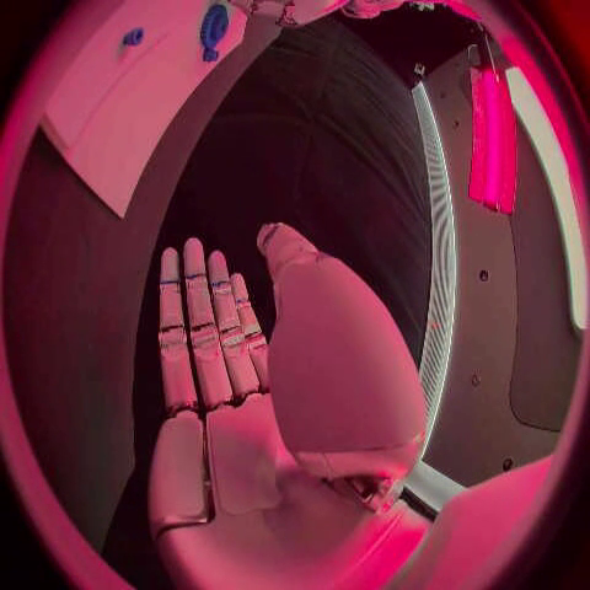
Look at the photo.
**I'd like the distance from the camera to point (230, 156).
a. 0.165 m
b. 0.271 m**
b

**What depth does the camera see point (209, 213) at?
a. 0.263 m
b. 0.937 m
c. 1.766 m
d. 0.497 m**
a

**What's the depth of point (246, 123) in this frame?
a. 0.488 m
b. 0.278 m**
b

**depth of point (283, 150)
a. 0.430 m
b. 0.292 m**
b

**What depth would a depth sensor at the camera report for point (241, 146)?
a. 0.183 m
b. 0.275 m**
b

**How far is point (146, 333) from me, looking through this camera?
a. 0.238 m
b. 0.135 m
c. 0.043 m
d. 0.076 m**
a

